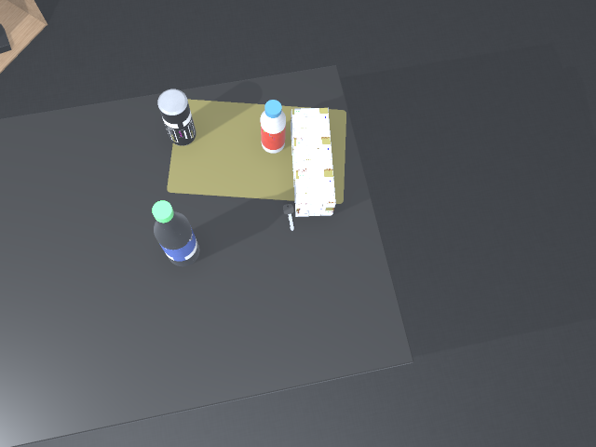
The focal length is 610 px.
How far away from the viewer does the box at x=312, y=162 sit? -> 112.5 centimetres
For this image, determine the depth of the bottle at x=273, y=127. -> 110.3 centimetres
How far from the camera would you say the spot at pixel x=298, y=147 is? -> 113.3 centimetres
